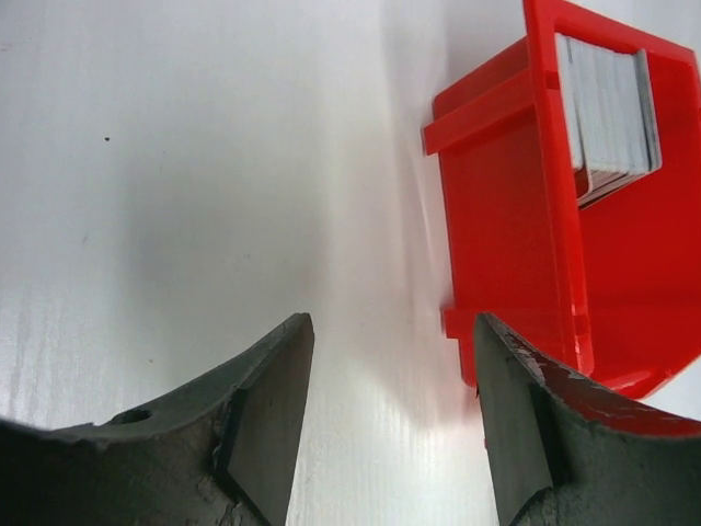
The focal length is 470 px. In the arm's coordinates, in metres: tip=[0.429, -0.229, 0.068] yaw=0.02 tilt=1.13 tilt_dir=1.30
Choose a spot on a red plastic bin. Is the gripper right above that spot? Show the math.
Red plastic bin: pixel (601, 276)
Spot straight below the gripper: (322, 328)
Gap right in the image ≈ 0.160 m
Gap up in the image ≈ 0.030 m
Image right, in the arm's axes = (cos(yaw), sin(yaw)) = (cos(0.02), sin(0.02)) = (1.000, 0.020)
Image up, in the arm's axes = (-sin(yaw), cos(yaw)) = (-0.020, 1.000)
Move = gap right × image right + gap up × image up = 0.160 × (1.000, 0.020) + 0.030 × (-0.020, 1.000) = (0.159, 0.033) m
Goal = tip + move = (0.429, -0.229) + (0.159, 0.033) = (0.588, -0.196) m
Distance to move = √(0.159² + 0.033²) = 0.162 m
Lined up (within 0.02 m)? 0.162 ≥ 0.02, so no
